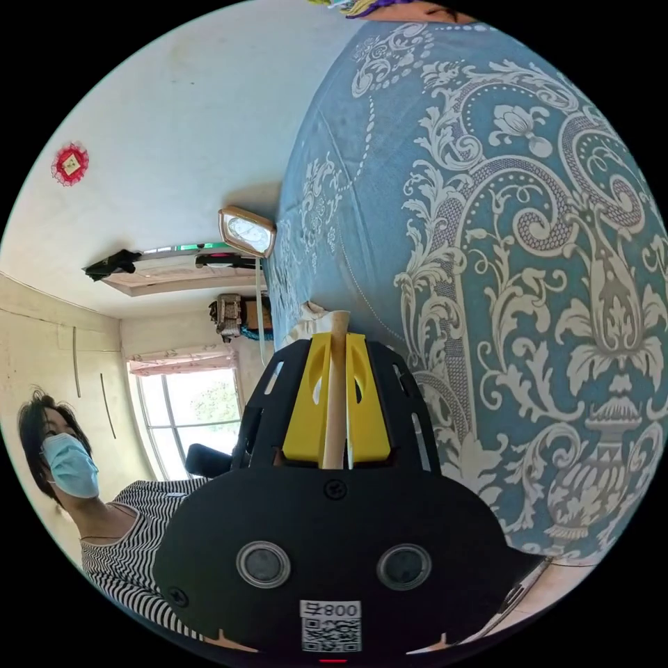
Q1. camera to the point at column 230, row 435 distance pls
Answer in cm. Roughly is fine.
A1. Around 294 centimeters

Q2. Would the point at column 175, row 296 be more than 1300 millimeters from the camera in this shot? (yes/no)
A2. Yes

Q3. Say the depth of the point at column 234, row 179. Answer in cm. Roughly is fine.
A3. Around 61 centimeters

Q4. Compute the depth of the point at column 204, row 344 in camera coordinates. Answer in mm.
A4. Around 2715 millimeters

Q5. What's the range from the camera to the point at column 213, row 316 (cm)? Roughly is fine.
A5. Around 217 centimeters

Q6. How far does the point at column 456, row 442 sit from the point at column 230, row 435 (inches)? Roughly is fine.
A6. Around 148 inches

